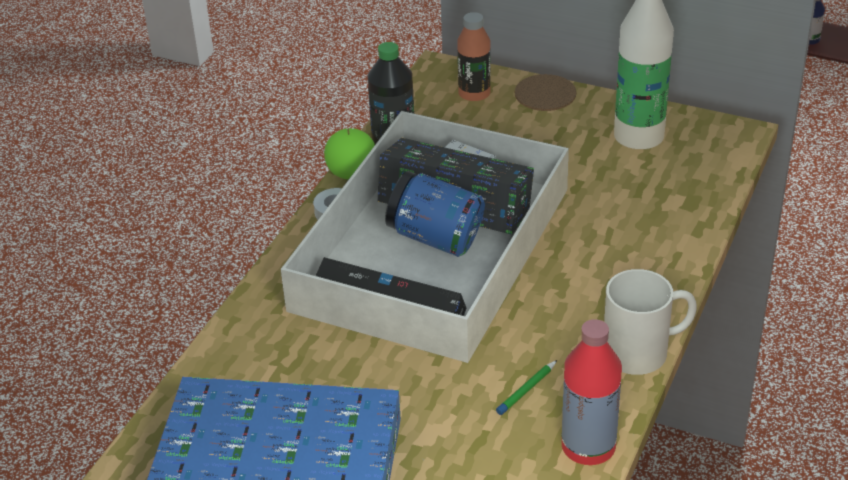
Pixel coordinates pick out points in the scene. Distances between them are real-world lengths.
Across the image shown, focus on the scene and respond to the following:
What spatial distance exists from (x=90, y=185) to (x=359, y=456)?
6.671 ft

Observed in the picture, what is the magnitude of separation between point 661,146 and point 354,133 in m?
0.462

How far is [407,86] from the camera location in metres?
2.120

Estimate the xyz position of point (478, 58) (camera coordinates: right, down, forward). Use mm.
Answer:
(84, -280, 2220)

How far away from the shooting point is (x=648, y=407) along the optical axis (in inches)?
69.12

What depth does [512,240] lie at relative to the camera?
74.40 inches

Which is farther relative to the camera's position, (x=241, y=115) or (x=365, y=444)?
(x=241, y=115)

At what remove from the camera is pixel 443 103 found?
7.440 ft

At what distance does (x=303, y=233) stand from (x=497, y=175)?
0.288 meters

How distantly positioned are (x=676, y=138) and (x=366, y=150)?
0.474 meters

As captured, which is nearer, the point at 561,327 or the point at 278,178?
the point at 561,327

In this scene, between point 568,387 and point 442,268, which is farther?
point 442,268

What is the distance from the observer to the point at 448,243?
1.894 metres

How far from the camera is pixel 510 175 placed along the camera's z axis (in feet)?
6.501

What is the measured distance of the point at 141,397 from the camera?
294.6cm

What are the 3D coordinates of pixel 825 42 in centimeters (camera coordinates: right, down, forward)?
(107.5, -52.9, 385.6)

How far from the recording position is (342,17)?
4.057m
